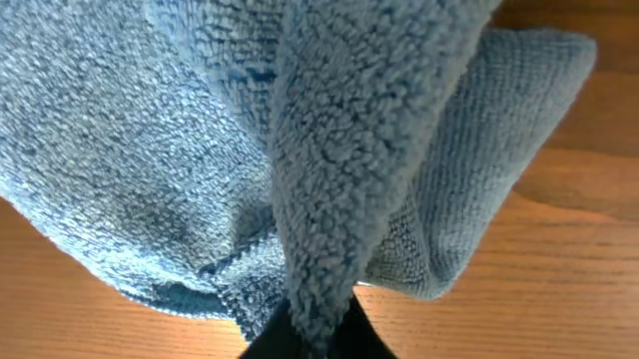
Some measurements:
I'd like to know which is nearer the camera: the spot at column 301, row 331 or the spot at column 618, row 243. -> The spot at column 301, row 331, it seems.
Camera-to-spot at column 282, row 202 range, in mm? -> Its depth is about 83 millimeters.
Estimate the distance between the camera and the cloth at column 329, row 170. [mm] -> I'd estimate 76 millimeters.
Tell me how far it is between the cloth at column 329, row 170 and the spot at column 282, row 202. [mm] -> Roughly 16 millimeters.
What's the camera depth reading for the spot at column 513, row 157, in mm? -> 93 millimeters.
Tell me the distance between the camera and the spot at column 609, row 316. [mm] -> Maybe 124 millimeters.
